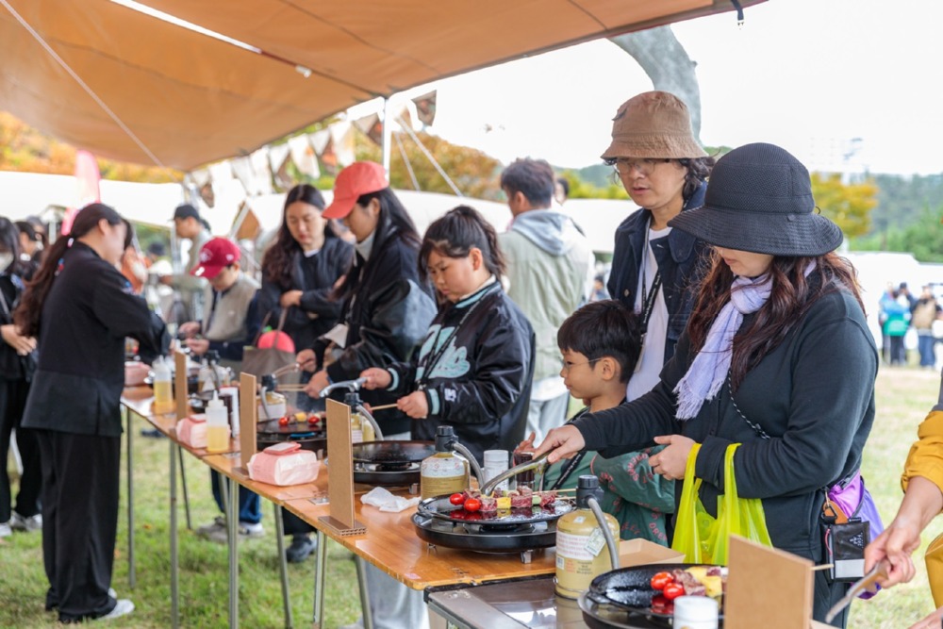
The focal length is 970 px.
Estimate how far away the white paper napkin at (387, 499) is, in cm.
225.2
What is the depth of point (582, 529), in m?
1.560
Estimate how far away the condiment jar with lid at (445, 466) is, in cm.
214.3
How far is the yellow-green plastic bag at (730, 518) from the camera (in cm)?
169.7
